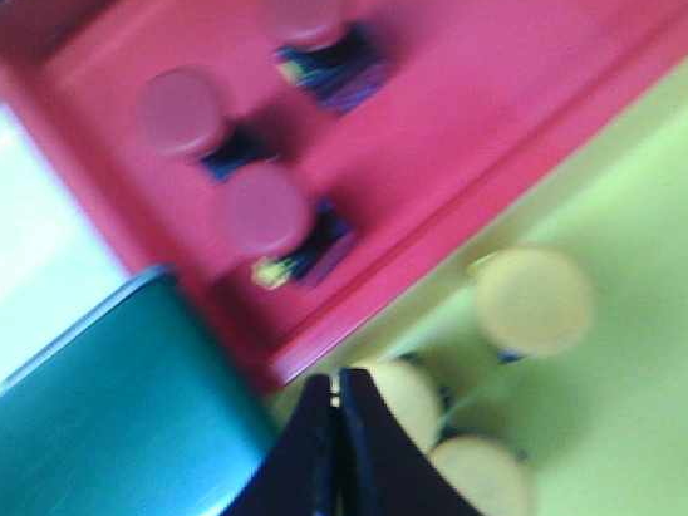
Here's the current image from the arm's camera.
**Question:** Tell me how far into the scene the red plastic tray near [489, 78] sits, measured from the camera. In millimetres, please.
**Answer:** 297mm

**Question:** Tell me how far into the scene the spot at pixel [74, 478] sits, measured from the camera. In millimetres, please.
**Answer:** 228mm

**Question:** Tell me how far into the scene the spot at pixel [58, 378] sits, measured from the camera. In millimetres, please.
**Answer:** 235mm

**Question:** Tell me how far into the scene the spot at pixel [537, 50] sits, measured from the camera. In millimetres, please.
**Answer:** 294mm

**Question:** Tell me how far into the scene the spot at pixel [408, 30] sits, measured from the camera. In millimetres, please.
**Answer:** 308mm

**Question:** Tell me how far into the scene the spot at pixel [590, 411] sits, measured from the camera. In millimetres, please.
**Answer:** 267mm

